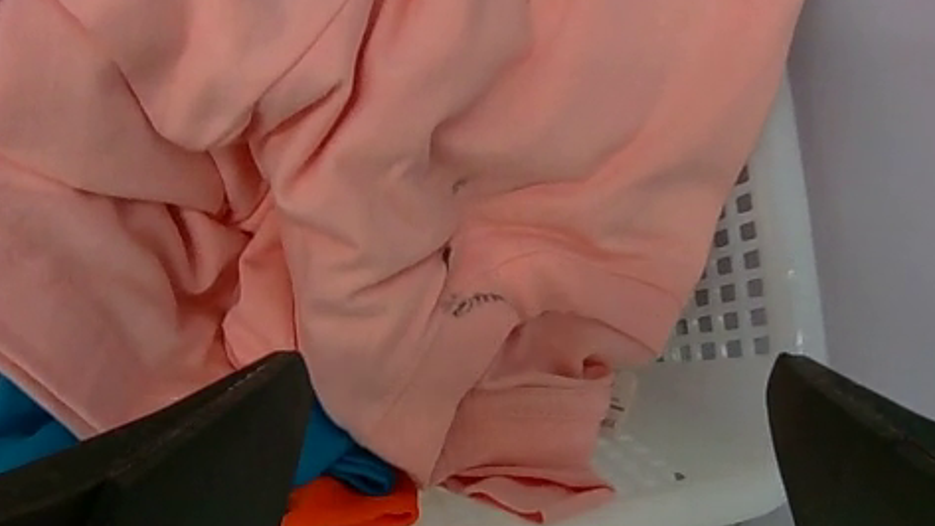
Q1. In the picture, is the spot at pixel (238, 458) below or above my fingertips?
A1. The spot at pixel (238, 458) appears below the fingertips in the picture.

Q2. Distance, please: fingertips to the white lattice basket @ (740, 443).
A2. Roughly 16.2 centimeters.

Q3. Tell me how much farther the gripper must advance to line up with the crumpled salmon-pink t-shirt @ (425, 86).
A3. 9.1 centimeters ahead.

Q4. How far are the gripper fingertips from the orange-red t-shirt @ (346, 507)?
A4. Approximately 11.4 centimeters.

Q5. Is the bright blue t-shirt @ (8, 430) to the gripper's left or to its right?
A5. I'd say left.

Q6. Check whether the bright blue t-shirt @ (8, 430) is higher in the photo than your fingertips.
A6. No.

